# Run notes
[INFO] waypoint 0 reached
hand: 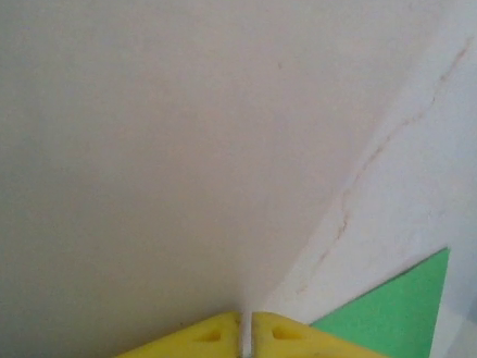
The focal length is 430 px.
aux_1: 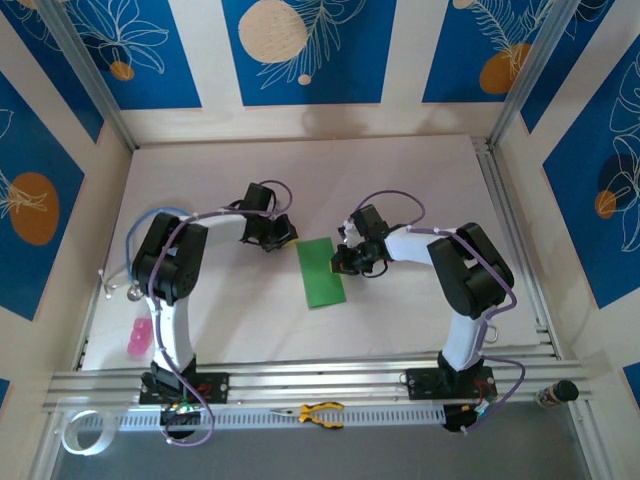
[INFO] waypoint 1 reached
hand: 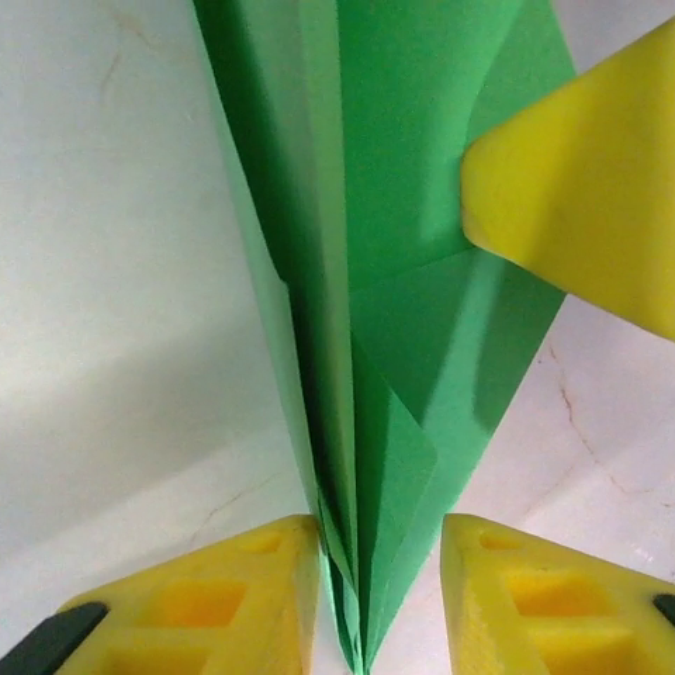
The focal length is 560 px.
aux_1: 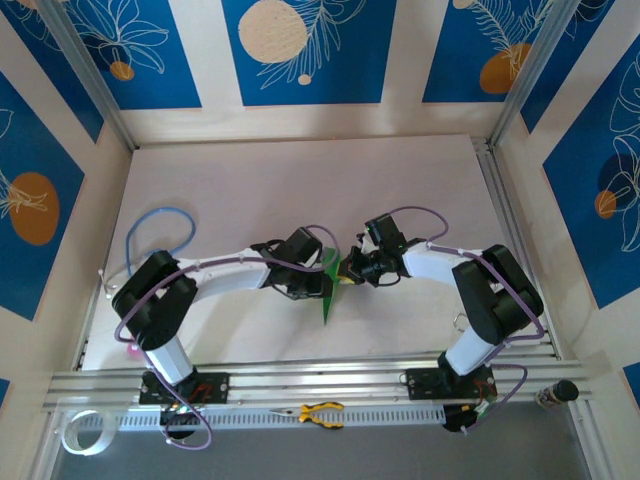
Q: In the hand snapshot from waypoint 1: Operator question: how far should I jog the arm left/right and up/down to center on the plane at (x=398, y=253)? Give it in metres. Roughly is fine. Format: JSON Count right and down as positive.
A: {"right_m": 0.00, "down_m": -0.05}
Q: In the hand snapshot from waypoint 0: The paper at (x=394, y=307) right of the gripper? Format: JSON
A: {"value": true}
